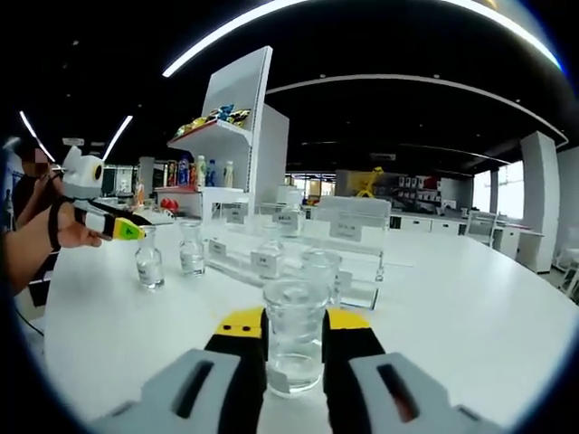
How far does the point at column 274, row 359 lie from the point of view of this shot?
9.2 cm
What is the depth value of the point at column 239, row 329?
7.3 cm
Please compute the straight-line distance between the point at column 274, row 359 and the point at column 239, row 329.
4.2 cm
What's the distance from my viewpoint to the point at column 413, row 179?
453.8 cm
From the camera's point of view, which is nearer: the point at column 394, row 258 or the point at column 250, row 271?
The point at column 250, row 271
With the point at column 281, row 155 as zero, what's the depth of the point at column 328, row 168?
159.5 cm
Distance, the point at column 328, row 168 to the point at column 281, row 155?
199.1 cm
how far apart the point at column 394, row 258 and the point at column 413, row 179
520.1 cm
